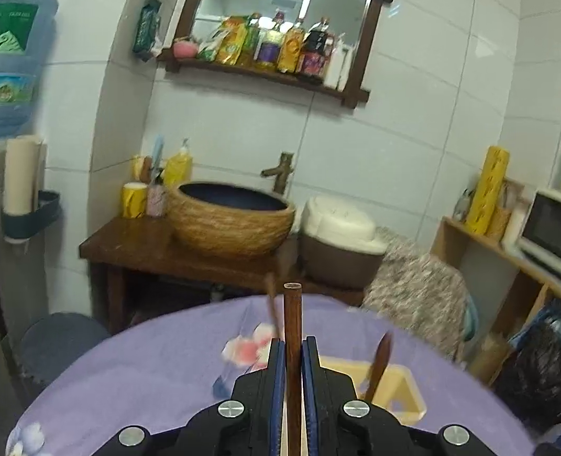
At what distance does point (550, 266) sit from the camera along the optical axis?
2.530ft

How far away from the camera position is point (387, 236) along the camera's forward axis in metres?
1.10

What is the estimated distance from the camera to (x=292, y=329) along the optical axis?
0.352 feet

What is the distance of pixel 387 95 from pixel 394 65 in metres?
0.13

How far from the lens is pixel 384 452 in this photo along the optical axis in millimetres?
53

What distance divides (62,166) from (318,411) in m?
0.93

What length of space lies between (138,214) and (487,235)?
4.330ft

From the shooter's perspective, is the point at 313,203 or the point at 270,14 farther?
the point at 270,14

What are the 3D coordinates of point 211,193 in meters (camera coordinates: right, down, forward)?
(-0.233, -0.118, 1.068)

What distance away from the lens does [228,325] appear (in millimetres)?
553

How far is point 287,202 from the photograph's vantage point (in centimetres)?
103.3

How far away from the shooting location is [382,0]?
983mm

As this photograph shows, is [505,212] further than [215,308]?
Yes

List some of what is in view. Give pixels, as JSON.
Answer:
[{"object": "brown chopstick", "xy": [293, 417]}]

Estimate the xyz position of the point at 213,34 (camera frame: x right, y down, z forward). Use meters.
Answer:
(-0.234, -0.678, 0.960)

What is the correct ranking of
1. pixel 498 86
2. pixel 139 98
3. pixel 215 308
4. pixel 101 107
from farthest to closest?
1. pixel 498 86
2. pixel 139 98
3. pixel 101 107
4. pixel 215 308

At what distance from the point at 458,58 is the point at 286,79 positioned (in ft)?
2.55

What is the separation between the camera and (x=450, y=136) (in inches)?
47.51
